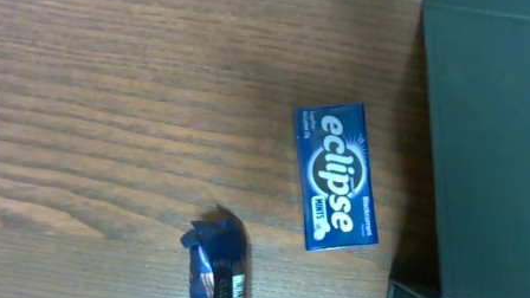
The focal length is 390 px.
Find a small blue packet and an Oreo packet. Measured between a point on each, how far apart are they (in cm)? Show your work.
Small blue packet: pixel (329, 125), depth ≈ 20.4 cm
Oreo packet: pixel (214, 241), depth ≈ 20.1 cm
Gap across the image ≈ 8.6 cm
Depth gap = 20.4 - 20.1 = 0.3 cm
Straight-line distance = √(gap across the image² + depth gap²) = √(8.6² + 0.3²) = 8.6 cm
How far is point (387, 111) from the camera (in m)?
0.23
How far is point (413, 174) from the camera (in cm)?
22.7
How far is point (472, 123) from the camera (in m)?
0.19
